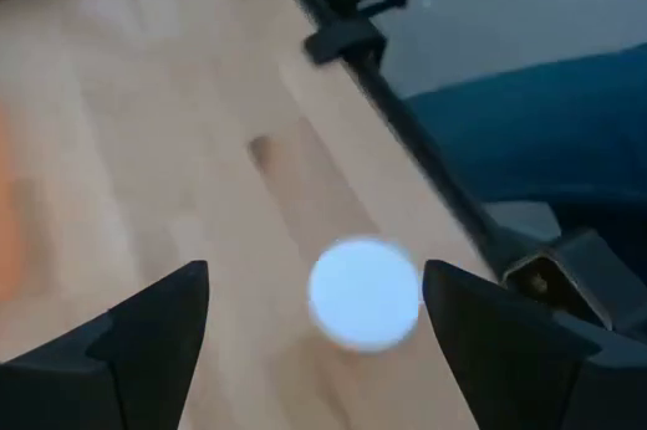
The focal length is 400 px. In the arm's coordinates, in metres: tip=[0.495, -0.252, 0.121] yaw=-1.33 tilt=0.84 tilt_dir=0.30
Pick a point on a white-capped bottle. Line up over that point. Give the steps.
White-capped bottle: pixel (366, 295)
Spot straight below the gripper: (317, 324)
Error right in the image ≈ 0.020 m
Error up in the image ≈ 0.011 m
Image right, in the arm's axes = (cos(yaw), sin(yaw)) = (cos(-1.33), sin(-1.33)) = (0.238, -0.971)
Image up, in the arm's axes = (-sin(yaw), cos(yaw)) = (0.971, 0.238)
Move = error right × image right + error up × image up = 0.020 × (0.238, -0.971) + 0.011 × (0.971, 0.238) = (0.015, -0.017) m
New position = tip + move = (0.495, -0.252) + (0.015, -0.017) = (0.510, -0.269) m
Distance to move = √(0.015² + (-0.017)²) = 0.023 m
Lined up before the move (within 0.02 m)? 0.023 ≥ 0.02, so no
